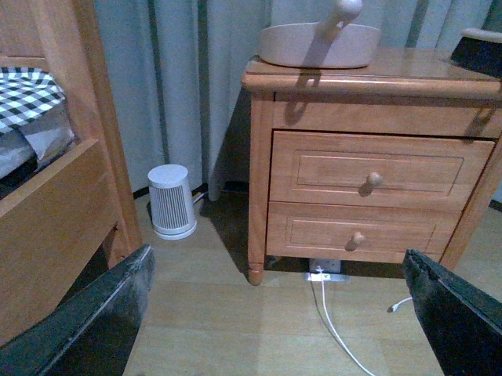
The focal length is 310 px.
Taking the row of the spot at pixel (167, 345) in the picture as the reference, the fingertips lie above it.
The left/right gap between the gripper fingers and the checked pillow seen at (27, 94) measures 28.7 cm left.
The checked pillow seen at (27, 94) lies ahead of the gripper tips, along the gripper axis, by 32.1 cm.
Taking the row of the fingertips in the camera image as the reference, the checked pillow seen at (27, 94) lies above it.
